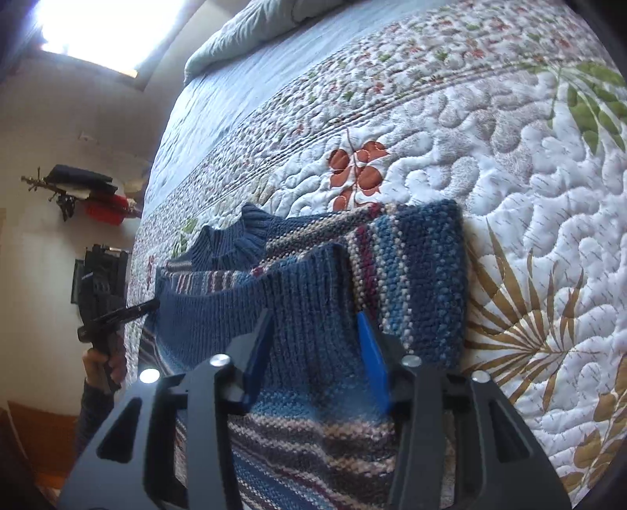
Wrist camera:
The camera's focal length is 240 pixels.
What's the camera depth reading for the surface at (x=466, y=173), in m? Reply in plain English.
Answer: Roughly 0.109 m.
i need the depth for the surface at (x=205, y=136)
(Unit: m) Reply in plain English.
Answer: 0.491 m from the camera.
Which is the closer of the two, the surface at (x=172, y=194) or the surface at (x=323, y=453)? Reply in plain English.
Answer: The closer one is the surface at (x=323, y=453).
The surface at (x=319, y=297) nearer to the lens than the surface at (x=151, y=95)? Yes or no?
Answer: yes
Distance between the surface at (x=205, y=136) and the surface at (x=151, y=95) please
(Unit: m) Reply in plain English.
Answer: approx 1.611 m
